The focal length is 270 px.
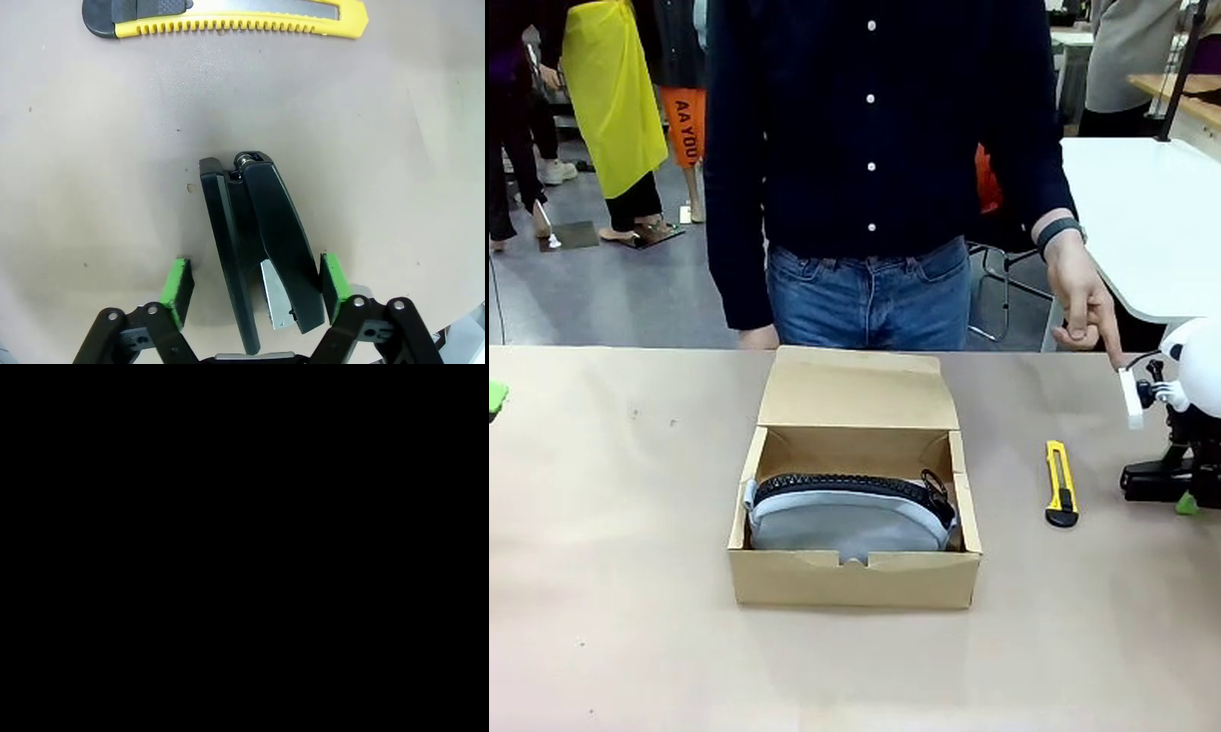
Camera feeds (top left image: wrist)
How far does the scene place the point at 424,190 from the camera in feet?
0.528

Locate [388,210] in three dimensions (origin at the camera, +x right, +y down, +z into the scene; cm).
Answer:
(9.6, 1.5, 16.2)

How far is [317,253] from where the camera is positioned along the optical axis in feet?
0.544

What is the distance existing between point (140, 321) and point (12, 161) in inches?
5.06

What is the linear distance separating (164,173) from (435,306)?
0.901ft

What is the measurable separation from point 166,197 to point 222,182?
0.046 meters

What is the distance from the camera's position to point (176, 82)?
0.126 m

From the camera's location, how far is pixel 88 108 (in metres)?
0.124

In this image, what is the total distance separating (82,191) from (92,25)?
9.1cm

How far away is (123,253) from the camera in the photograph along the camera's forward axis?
0.501ft

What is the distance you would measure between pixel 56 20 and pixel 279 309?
21.1cm

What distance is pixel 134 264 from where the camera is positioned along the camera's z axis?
15.6cm

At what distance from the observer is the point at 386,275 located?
18.1cm

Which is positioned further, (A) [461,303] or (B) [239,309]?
(A) [461,303]

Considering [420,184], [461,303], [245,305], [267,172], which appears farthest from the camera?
[461,303]

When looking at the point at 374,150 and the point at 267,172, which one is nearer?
the point at 267,172

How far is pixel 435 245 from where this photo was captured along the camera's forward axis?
17.9cm

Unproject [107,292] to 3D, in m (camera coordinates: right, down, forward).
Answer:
(-0.092, 0.071, 0.161)

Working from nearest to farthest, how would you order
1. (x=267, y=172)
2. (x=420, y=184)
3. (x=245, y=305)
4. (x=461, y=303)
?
(x=267, y=172) < (x=245, y=305) < (x=420, y=184) < (x=461, y=303)

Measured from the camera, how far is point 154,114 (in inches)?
5.11

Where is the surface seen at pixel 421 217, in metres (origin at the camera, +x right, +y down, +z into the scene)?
(0.129, 0.021, 0.168)
